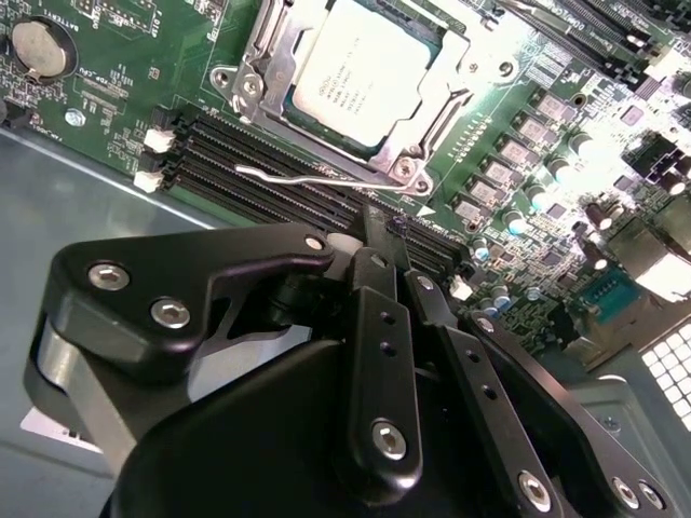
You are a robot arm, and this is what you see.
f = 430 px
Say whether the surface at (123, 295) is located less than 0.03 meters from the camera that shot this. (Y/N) N
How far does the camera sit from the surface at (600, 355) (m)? 0.203 meters
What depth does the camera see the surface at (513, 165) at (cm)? 17.9 centimeters
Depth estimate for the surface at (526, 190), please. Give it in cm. 18.5 centimeters
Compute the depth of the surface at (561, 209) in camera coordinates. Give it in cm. 18.9 centimeters
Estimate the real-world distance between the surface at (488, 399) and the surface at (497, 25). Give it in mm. 131 millimeters
